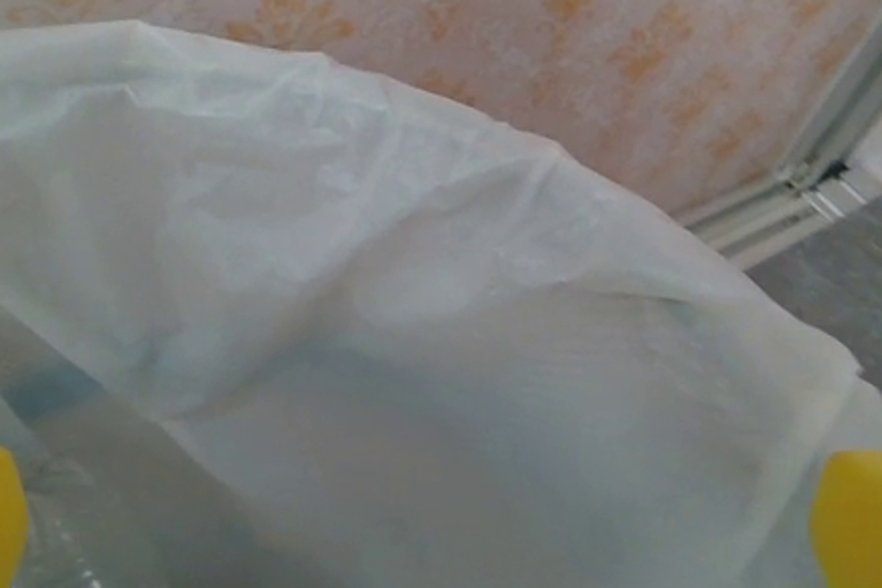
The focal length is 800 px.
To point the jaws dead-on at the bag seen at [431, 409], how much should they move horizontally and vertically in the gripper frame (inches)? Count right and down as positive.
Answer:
0.2, 3.0
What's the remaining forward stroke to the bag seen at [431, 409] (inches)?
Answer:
4.0
